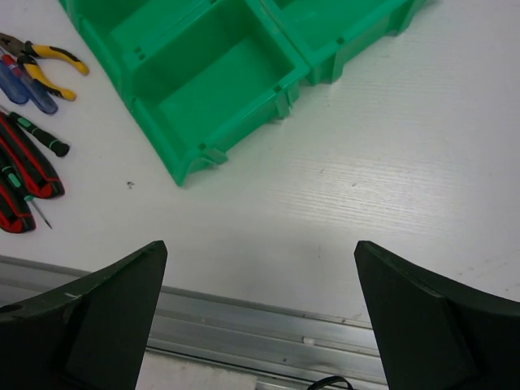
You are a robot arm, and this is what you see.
<question>Robot, how far are your fingertips from the green-black screwdriver seen at (8, 171)? Answer in centimeters. Say it as you would aloud.</question>
<answer>Forty-two centimetres.</answer>
